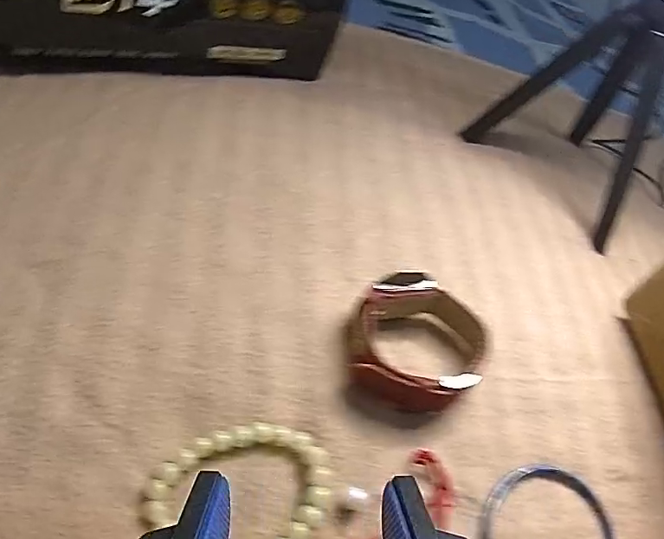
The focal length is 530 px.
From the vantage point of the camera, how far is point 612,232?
32.7cm

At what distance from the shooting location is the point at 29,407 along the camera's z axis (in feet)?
0.54

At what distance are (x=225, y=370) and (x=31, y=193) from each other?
0.13 metres

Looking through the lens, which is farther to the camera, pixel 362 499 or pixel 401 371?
pixel 401 371

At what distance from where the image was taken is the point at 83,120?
0.27m

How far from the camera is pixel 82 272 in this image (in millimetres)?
209

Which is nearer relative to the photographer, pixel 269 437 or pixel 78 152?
pixel 269 437

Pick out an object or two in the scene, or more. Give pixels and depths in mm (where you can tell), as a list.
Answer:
- red-strapped watch (412, 353): 227 mm
- cream bead bracelet (238, 508)

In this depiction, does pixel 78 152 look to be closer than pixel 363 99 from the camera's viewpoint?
Yes

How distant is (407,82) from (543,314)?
0.21 meters

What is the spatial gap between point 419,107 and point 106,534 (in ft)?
1.08

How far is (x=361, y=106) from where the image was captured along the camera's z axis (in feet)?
1.14

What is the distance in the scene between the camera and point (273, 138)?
11.75 inches

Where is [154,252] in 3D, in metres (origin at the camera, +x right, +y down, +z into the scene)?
(-0.077, -0.009, 0.225)

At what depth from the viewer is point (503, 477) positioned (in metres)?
0.20

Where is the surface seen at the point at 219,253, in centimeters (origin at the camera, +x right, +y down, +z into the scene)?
(-5.0, -0.8, 23.4)

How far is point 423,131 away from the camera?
0.35 meters

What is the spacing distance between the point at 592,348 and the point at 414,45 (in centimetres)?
29.6
